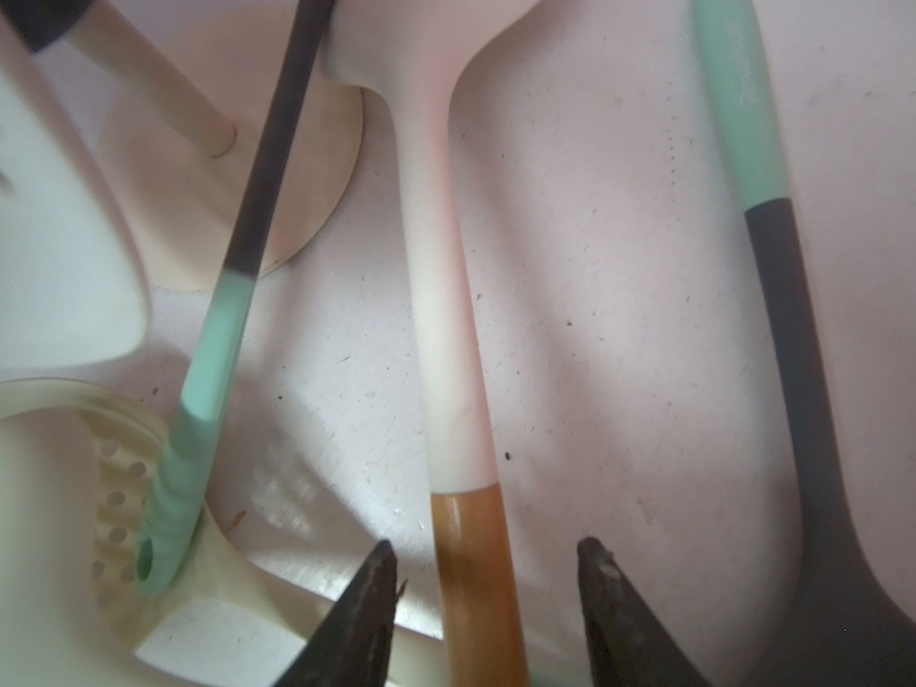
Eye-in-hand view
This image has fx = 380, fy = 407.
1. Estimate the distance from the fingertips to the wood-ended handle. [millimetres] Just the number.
9
